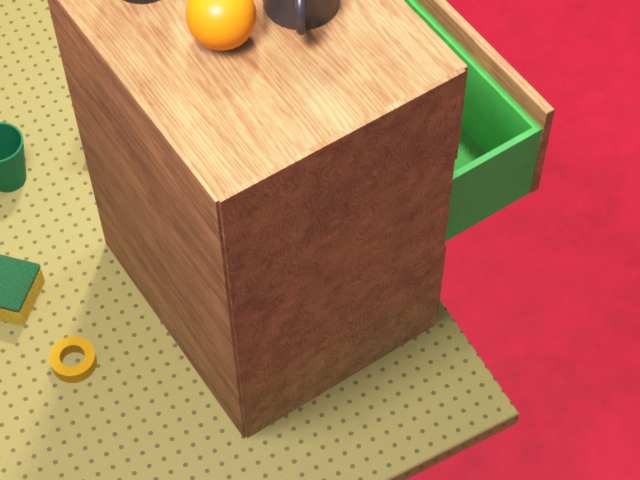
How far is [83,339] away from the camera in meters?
1.766

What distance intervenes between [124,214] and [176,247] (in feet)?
0.577

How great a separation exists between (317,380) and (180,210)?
1.219ft

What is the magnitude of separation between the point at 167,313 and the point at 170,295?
0.073 m

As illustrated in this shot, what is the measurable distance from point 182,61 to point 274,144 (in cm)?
14.3

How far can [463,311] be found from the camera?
2.672m

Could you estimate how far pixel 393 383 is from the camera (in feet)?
5.735

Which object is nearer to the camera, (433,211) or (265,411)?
(433,211)

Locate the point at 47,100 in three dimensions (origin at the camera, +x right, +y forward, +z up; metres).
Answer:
(-0.397, 2.015, 0.203)

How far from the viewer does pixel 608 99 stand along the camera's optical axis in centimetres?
296.9

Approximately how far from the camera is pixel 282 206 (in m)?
1.366

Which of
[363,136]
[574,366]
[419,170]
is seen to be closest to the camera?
[363,136]

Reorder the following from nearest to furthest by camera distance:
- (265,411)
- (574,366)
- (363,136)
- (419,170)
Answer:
(363,136) < (419,170) < (265,411) < (574,366)

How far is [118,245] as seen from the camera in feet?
5.910

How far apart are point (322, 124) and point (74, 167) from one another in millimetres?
691

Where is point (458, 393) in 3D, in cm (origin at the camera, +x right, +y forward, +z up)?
(17.4, 173.9, -19.3)

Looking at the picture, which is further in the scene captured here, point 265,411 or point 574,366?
point 574,366

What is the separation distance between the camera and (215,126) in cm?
134.8

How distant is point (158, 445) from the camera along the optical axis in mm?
1702

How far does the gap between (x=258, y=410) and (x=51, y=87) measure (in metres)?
0.645

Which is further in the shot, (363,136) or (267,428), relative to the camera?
(267,428)

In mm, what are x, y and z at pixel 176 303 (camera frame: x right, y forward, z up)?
(-173, 1665, -76)

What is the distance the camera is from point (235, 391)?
161.8 centimetres
